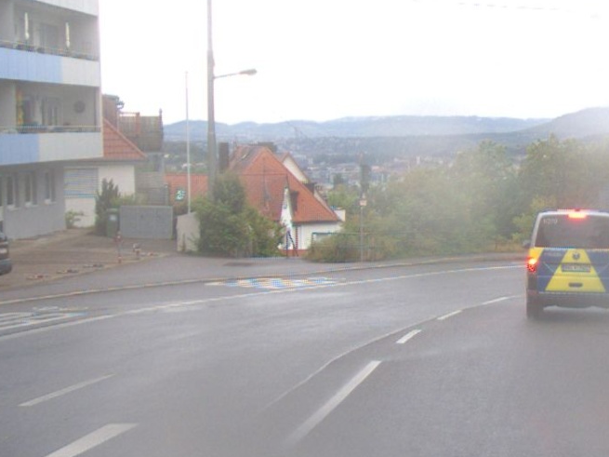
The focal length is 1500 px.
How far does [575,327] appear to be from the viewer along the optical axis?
2352cm

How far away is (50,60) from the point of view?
2270 inches

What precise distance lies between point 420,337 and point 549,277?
610cm

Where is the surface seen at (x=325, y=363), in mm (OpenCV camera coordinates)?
(257, 1478, 17412)

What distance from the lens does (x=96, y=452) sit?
10.6m

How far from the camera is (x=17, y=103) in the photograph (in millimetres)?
54374

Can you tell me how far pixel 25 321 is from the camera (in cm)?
2578

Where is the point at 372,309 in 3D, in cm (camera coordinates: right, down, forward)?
(128, 144, 2832)

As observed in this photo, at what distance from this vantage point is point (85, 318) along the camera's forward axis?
26.1 meters

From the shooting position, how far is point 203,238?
55.6 meters

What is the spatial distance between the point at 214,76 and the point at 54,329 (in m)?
32.7

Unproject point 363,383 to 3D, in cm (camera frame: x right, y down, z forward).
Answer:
(58, 146, 1489)

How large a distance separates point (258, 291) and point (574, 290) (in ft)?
32.7

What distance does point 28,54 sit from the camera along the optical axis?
55.2 metres

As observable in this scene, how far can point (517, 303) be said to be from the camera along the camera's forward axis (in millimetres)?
29621
